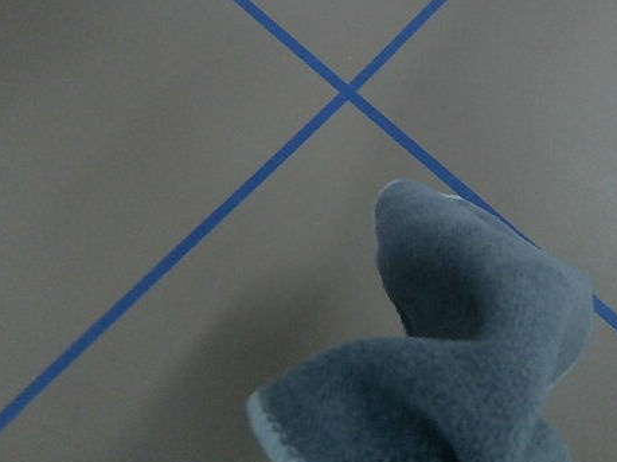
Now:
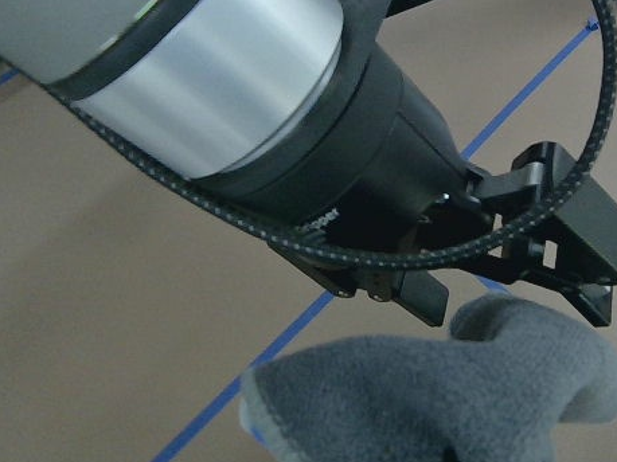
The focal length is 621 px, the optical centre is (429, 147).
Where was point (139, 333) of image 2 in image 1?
[56, 220]
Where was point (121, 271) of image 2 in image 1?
[36, 156]
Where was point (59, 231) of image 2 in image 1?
out of view
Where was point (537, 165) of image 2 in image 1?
moved
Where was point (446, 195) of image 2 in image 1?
moved
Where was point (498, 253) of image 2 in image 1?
moved
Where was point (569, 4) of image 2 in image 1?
out of view
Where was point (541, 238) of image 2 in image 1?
moved
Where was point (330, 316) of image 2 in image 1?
[258, 201]
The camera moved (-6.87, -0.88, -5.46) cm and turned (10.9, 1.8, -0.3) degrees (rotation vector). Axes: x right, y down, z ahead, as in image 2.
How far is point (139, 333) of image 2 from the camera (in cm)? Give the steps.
In image 1: (56, 220)
Lens distortion: small
Without the rotation = (56, 220) rotated by (-10.9, -1.8, 0.3) degrees = (12, 345)
Disparity in x = 12 - 139 = -127 px
Pixels from centre = 12 - 429 = -417 px
Depth = (focal length * move right - pixels from centre * move ahead) / disparity = (621 * (-6.87) - (-417) * (-5.46)) / (-127) = (-4266.27 - 2276.82) / (-127) = -6543.09 / (-127) = 51.5 cm
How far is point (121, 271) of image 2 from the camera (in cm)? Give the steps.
In image 1: (36, 156)
Lens distortion: small
Without the rotation = (36, 156) rotated by (-10.9, -1.8, 0.3) degrees = (-1, 275)
Disparity in x = -1 - 121 = -122 px
Pixels from centre = -1 - 429 = -430 px
Depth = (focal length * move right - pixels from centre * move ahead) / disparity = (621 * (-6.87) - (-430) * (-5.46)) / (-122) = (-4266.27 - 2347.8) / (-122) = -6614.07 / (-122) = 54.2 cm
